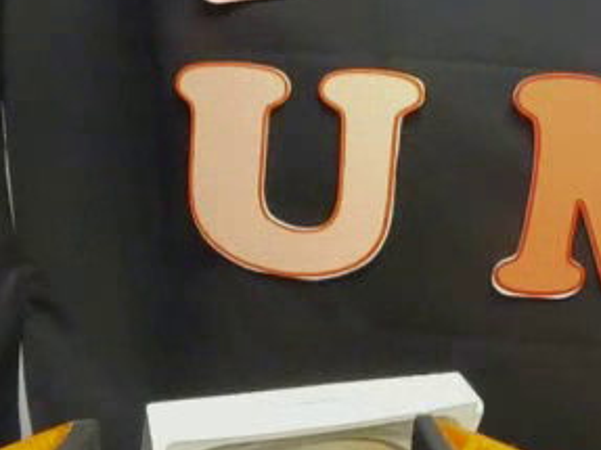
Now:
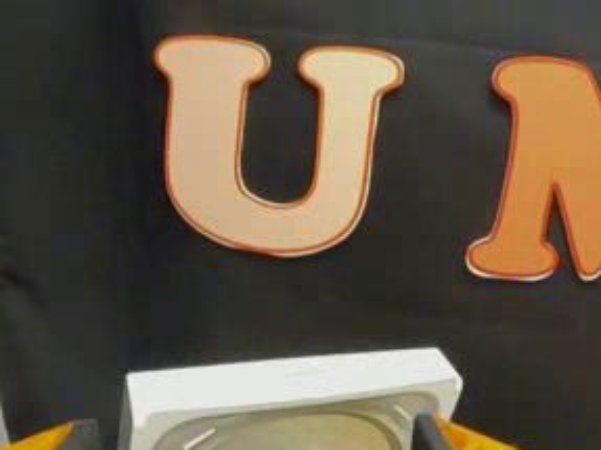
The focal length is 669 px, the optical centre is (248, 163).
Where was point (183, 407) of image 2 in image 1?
[204, 435]
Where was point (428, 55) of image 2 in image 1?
[449, 75]
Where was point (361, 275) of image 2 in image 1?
[388, 297]
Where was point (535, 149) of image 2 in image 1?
[558, 166]
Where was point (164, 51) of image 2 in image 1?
[185, 78]
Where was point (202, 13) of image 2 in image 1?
[221, 39]
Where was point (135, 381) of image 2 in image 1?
[156, 411]
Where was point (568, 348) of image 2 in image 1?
[597, 366]
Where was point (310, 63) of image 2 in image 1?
[331, 87]
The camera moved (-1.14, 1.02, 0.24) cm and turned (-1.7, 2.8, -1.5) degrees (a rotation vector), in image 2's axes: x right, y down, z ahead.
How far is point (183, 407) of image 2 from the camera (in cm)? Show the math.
Match in image 1: (204, 435)
Lens distortion: too large to triangulate
Depth by eye ≈ 36.0 cm
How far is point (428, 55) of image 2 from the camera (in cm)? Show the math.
Match in image 1: (449, 75)
Lens distortion: too large to triangulate
Depth by eye ≈ 81.3 cm
